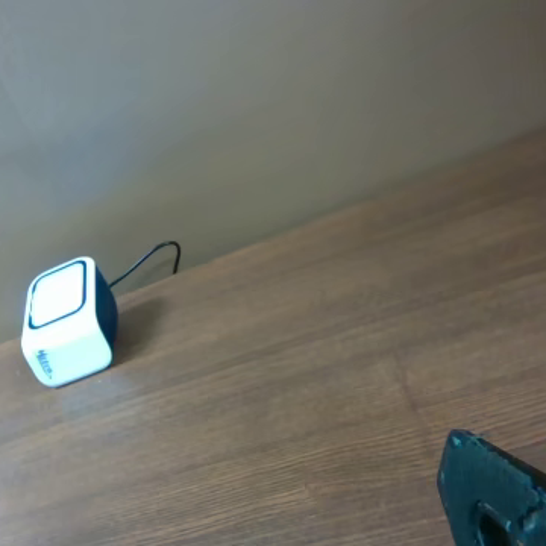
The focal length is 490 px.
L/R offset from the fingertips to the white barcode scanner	Left: 0.142 metres
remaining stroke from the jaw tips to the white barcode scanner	0.386 metres
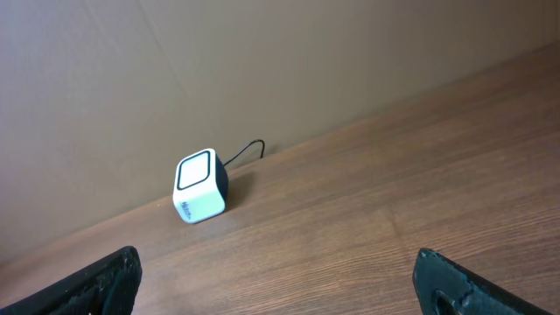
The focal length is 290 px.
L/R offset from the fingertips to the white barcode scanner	Left: 0.142 metres
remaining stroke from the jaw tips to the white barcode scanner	0.387 metres
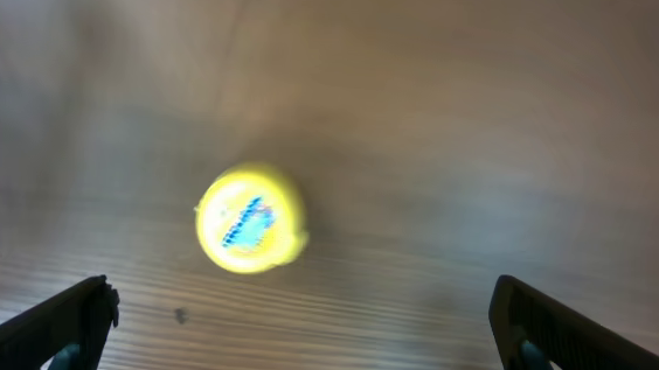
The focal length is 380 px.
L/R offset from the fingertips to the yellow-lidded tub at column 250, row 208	Left: 0.031 metres
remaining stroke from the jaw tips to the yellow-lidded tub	0.130 metres
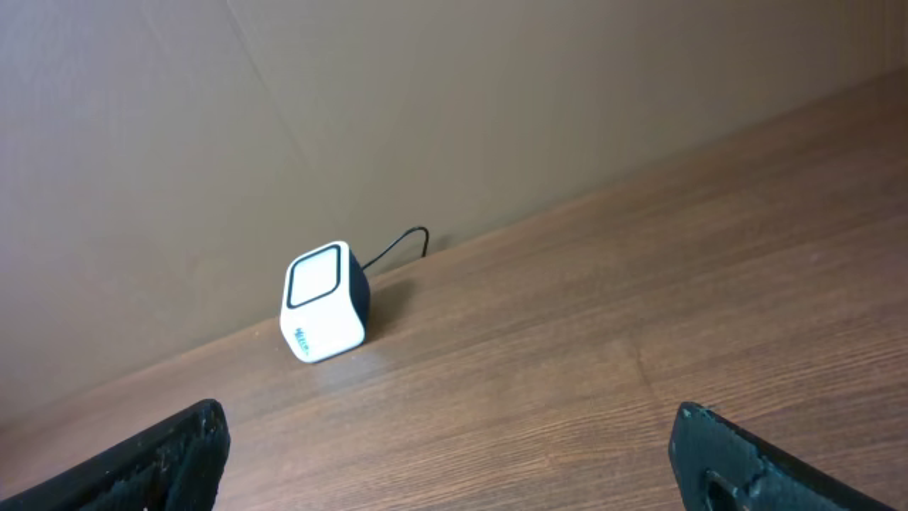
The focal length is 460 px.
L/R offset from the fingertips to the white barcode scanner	Left: 0.142 metres
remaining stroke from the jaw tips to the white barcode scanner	0.387 metres
